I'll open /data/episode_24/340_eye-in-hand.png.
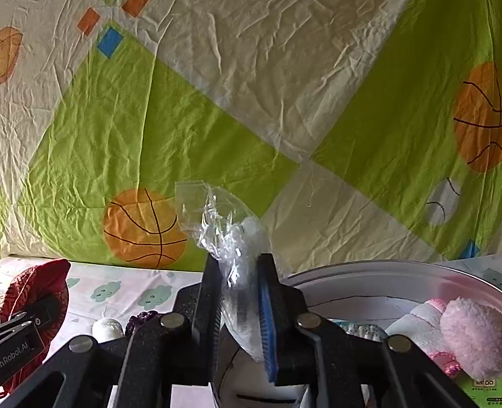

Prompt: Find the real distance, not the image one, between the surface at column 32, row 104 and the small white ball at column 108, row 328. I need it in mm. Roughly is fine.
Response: 409

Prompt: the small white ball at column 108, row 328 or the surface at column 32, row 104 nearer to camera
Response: small white ball at column 108, row 328

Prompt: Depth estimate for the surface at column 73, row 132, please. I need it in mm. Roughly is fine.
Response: 405

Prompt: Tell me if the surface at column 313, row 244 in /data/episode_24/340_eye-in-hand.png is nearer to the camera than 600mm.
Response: yes

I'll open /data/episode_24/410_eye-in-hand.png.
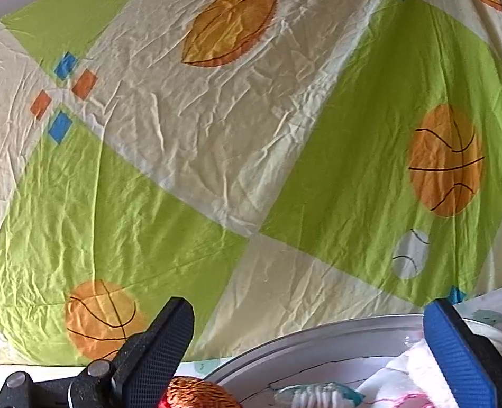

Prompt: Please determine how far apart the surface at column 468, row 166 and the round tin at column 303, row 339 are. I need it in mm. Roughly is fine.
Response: 343

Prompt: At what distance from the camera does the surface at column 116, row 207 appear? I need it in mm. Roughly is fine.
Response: 415

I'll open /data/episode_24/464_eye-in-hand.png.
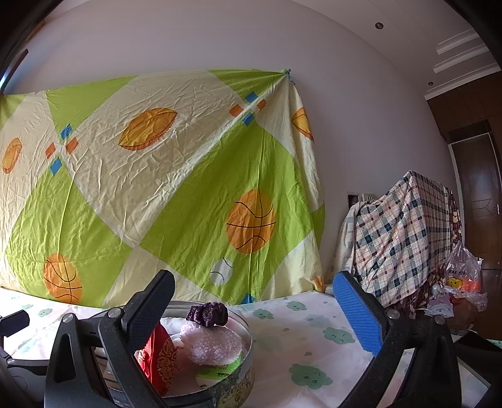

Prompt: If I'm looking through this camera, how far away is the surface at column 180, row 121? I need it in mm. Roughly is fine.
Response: 431

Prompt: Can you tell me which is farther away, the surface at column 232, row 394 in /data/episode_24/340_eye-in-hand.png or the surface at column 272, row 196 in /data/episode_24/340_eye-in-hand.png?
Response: surface at column 272, row 196 in /data/episode_24/340_eye-in-hand.png

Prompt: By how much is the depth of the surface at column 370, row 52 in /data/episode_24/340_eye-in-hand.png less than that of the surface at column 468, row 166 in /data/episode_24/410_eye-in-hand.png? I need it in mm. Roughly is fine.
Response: 80

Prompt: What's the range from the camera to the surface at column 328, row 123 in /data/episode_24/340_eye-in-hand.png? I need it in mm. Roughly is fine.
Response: 357

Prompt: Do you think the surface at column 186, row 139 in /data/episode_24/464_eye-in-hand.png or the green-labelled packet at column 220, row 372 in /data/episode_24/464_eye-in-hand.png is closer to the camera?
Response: green-labelled packet at column 220, row 372 in /data/episode_24/464_eye-in-hand.png

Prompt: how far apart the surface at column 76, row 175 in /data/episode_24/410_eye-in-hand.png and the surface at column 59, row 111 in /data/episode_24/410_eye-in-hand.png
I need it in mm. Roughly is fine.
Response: 109

